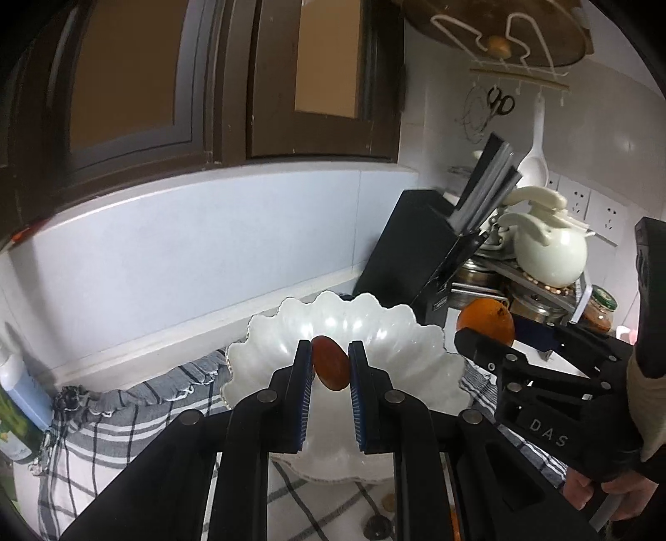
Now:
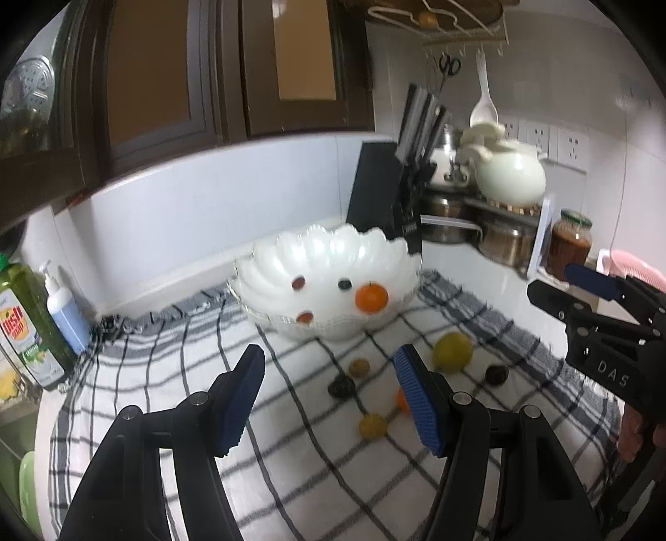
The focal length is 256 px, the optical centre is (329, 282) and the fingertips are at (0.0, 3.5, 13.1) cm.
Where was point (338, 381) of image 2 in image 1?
[376, 523]
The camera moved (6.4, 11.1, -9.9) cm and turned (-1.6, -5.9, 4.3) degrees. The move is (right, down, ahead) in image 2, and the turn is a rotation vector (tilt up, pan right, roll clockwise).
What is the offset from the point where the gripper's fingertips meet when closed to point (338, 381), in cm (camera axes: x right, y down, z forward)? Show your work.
Same point in image 1: (376, 523)
Lens distortion: too large to triangulate
Depth ≈ 24.9 cm
Right of the camera ≈ 0.9 cm
Down from the camera ≈ 10.2 cm
Offset = (right, down, depth) - fingertips = (0.9, 10.2, 24.9) - (0.0, 3.5, 13.1) = (0.9, 6.7, 11.8) cm
Would the fingertips close on that exact spot? no
